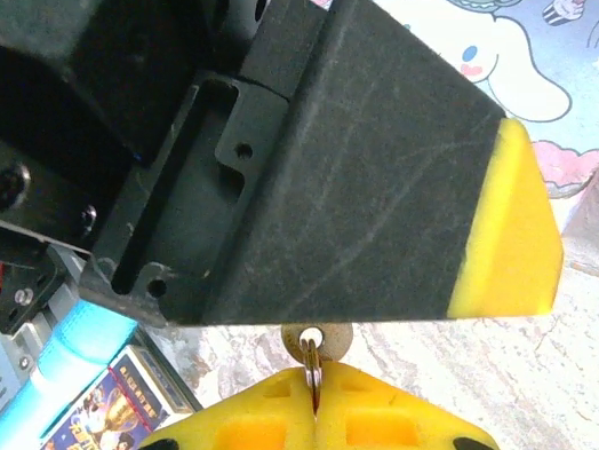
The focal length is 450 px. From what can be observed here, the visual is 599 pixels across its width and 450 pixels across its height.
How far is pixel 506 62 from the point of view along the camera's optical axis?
182mm

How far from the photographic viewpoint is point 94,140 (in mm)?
69

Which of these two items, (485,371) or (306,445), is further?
(485,371)

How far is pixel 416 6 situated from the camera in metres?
0.209

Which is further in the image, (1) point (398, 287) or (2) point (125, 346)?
(2) point (125, 346)

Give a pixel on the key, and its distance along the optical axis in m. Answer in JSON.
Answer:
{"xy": [314, 342], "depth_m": 0.091}

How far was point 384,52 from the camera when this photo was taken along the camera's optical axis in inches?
2.84

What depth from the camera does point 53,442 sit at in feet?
0.927

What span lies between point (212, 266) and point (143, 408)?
0.229 metres

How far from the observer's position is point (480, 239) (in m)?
0.067

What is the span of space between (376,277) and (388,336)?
0.186m

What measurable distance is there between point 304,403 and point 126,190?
1.81 inches

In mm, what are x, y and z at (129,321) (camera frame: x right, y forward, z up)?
(-109, 290, -62)

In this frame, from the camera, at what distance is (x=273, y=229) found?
0.067 m

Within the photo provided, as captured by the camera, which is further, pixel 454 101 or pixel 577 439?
pixel 577 439

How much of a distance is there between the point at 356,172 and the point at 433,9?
6.77 inches

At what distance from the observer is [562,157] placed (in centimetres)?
16.2

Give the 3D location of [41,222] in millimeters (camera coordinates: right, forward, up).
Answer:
(-36, 63, 0)
